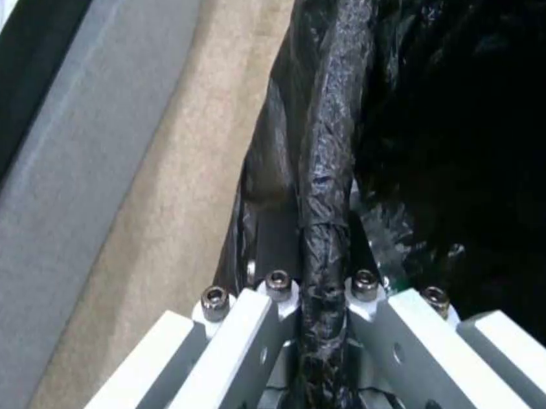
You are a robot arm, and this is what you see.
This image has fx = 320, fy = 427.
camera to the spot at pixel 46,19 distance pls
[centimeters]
33.7 cm
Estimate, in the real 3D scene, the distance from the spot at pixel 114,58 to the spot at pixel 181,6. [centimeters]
18.4 cm
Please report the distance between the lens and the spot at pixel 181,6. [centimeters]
56.7 cm
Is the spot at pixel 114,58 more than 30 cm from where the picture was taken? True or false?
True
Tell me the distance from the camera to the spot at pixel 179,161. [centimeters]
54.3 cm
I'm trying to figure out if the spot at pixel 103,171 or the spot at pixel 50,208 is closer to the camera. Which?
The spot at pixel 50,208
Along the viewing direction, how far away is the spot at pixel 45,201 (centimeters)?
38.0 cm
